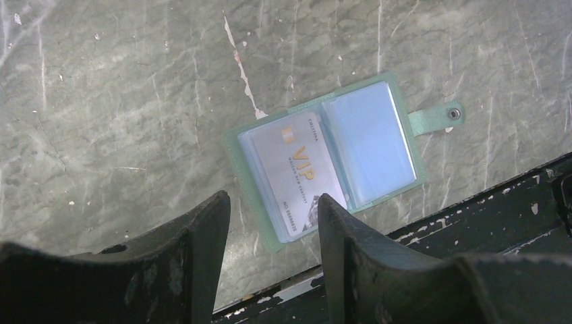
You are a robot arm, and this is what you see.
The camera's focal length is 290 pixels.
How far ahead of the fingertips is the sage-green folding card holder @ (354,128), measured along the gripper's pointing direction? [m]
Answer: 0.10 metres
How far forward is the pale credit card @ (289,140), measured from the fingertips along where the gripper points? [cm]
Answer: 8 centimetres
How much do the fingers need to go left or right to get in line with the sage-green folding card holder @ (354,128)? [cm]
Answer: 6 centimetres to the right
